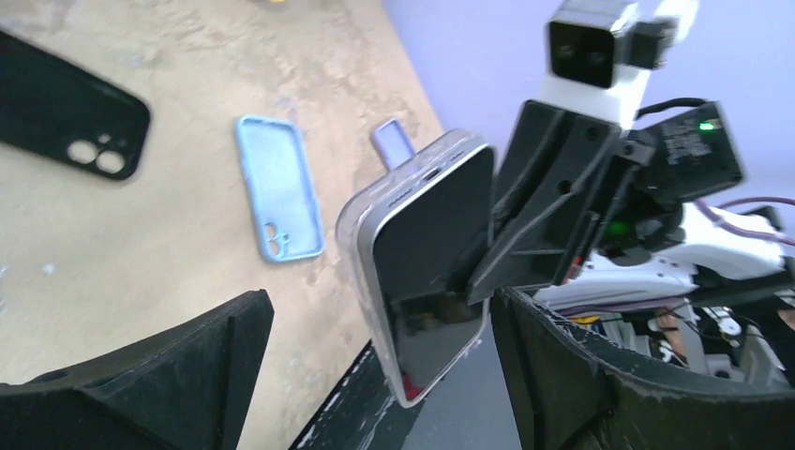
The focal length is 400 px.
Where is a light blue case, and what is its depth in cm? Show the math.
Pixel: (288, 224)
Edge pixels: (264, 117), (296, 259)
Size in pixels = sqrt((296 - 264)^2 + (259 - 117)^2) = 146 px
Physical size ≈ 15.4 cm
Distance = focal length * physical size / size in pixels = 400 * 15.4 / 146 = 42.2 cm
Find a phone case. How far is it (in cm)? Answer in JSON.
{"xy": [390, 140], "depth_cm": 60.5}
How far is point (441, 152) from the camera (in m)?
0.15
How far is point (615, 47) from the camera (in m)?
0.21
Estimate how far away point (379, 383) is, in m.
0.46
